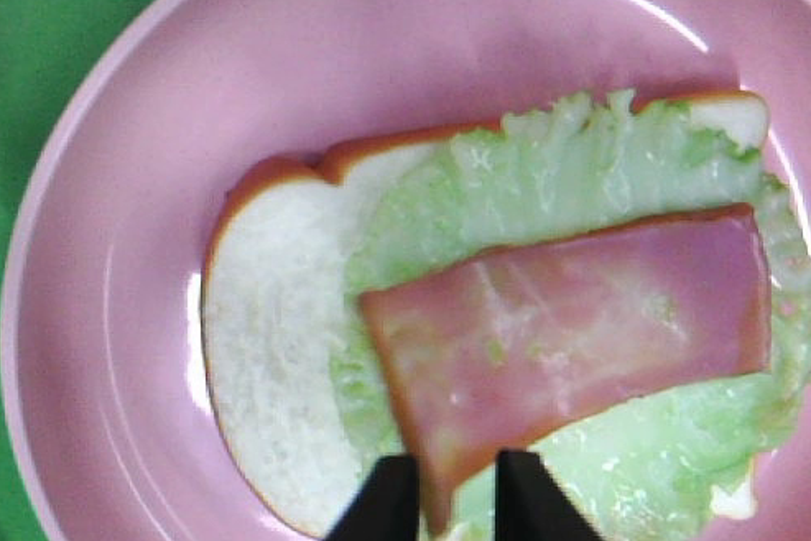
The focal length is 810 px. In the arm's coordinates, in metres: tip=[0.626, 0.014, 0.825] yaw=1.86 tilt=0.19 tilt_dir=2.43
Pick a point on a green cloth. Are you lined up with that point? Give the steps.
Green cloth: at (25, 12)
Going straight down, the gripper lands at: (405, 374)
Gap right in the picture ~ -0.079 m
Gap up in the picture ~ 0.074 m
Picture right, in the arm's axes = (cos(yaw), sin(yaw)) = (cos(1.86), sin(1.86)) = (-0.285, 0.958)
Picture up, in the arm's axes = (-sin(yaw), cos(yaw)) = (-0.958, -0.285)
Move = gap right * picture right + gap up * picture up = -0.079 * (-0.285, 0.958) + 0.074 * (-0.958, -0.285) = (-0.048, -0.097) m
Target = tip + move = (0.626, 0.014) + (-0.048, -0.097) = (0.578, -0.083) m
Length of the move = sqrt((-0.048)**2 + (-0.097)**2) = 0.108 m
Lined up (within 0.02 m)? 0.108 >= 0.02, so no
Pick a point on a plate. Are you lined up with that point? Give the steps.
Plate: at (293, 46)
Going straight down, the gripper lands at: (405, 374)
Gap right in the picture ~ -0.022 m
Gap up in the picture ~ 0.068 m
Picture right, in the arm's axes = (cos(yaw), sin(yaw)) = (cos(1.86), sin(1.86)) = (-0.285, 0.958)
Picture up, in the arm's axes = (-sin(yaw), cos(yaw)) = (-0.958, -0.285)
Move = gap right * picture right + gap up * picture up = -0.022 * (-0.285, 0.958) + 0.068 * (-0.958, -0.285) = (-0.059, -0.040) m
Target = tip + move = (0.626, 0.014) + (-0.059, -0.040) = (0.567, -0.026) m
Length of the move = sqrt((-0.059)**2 + (-0.040)**2) = 0.071 m
Lined up (within 0.02 m)? 0.071 >= 0.02, so no
